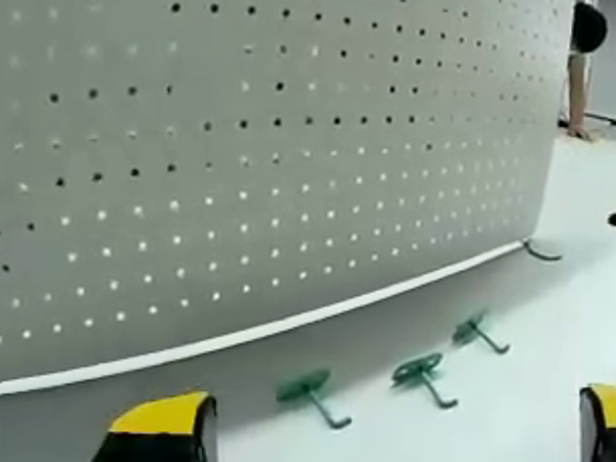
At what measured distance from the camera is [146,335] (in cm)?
30.8

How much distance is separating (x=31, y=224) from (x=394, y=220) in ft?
1.010

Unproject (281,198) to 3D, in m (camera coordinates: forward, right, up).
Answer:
(0.325, -0.020, 0.024)

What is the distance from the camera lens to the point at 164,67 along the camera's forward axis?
24.5 centimetres

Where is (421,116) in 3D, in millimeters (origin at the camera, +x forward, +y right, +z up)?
(360, 99, 102)

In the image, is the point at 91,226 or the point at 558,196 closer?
the point at 91,226

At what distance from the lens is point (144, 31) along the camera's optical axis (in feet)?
0.750

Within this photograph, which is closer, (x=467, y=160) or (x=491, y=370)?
(x=491, y=370)

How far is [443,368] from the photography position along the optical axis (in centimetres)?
32.3

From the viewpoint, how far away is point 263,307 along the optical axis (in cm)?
35.4

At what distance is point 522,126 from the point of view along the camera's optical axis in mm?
443

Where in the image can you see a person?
(582, 59)

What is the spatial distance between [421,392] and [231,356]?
0.500ft

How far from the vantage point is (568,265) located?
18.98 inches

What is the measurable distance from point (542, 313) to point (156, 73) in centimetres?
40.9

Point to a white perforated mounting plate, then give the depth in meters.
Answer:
(188, 89), 0.258 meters

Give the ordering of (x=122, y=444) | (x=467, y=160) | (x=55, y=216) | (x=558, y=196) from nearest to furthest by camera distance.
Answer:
(x=122, y=444) → (x=55, y=216) → (x=467, y=160) → (x=558, y=196)

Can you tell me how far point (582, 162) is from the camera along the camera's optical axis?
1076 mm

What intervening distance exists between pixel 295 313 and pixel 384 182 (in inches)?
5.52
